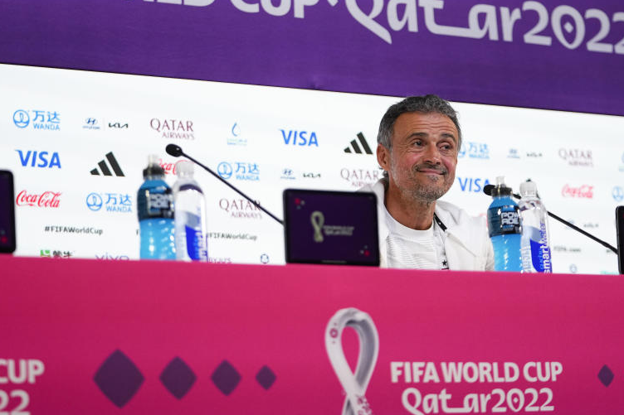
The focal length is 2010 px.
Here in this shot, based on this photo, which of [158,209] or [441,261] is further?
[441,261]

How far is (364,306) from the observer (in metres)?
3.37

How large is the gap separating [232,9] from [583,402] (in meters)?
4.86

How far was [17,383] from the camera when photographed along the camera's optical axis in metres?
2.87

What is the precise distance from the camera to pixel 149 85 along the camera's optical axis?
789 centimetres

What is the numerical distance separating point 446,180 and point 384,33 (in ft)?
8.60

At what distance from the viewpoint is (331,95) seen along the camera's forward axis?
8.39m

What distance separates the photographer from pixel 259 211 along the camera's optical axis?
8077mm

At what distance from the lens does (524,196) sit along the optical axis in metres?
4.93

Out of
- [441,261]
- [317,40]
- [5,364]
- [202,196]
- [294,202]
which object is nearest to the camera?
[5,364]

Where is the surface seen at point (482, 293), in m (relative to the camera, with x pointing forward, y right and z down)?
(3.57, 0.30, 0.15)

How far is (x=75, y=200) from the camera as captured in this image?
7535 mm

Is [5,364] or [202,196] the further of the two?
[202,196]

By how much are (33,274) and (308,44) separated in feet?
18.0

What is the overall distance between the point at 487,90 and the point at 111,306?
5.99 meters

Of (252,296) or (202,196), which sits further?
(202,196)

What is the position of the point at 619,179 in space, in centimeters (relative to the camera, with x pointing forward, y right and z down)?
(920, 140, -13)

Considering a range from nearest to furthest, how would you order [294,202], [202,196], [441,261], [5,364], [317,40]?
1. [5,364]
2. [294,202]
3. [202,196]
4. [441,261]
5. [317,40]

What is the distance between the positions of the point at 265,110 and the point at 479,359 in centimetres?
474

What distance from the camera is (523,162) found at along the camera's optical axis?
8859 mm

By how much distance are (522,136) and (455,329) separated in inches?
216

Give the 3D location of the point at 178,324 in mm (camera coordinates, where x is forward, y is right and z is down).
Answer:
(3123, -207, 181)

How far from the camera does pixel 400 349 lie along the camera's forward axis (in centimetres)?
338
